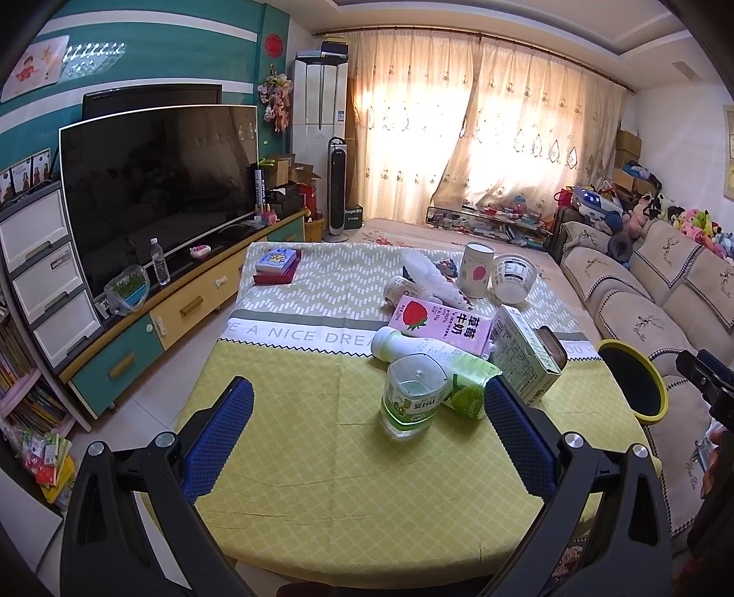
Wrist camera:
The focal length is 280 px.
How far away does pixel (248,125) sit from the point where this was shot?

1587 millimeters

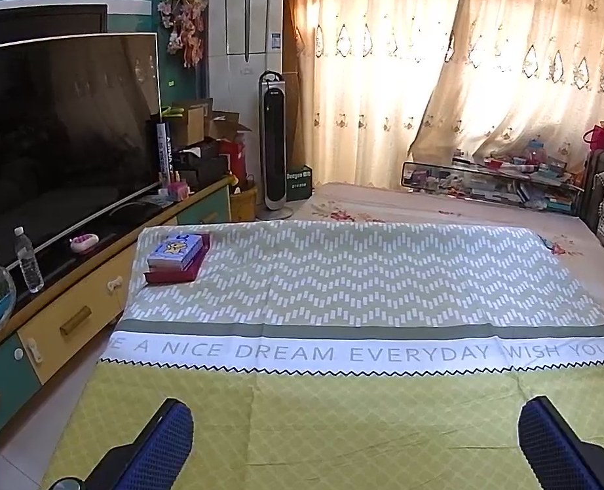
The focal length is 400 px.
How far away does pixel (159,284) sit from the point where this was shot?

501 millimeters

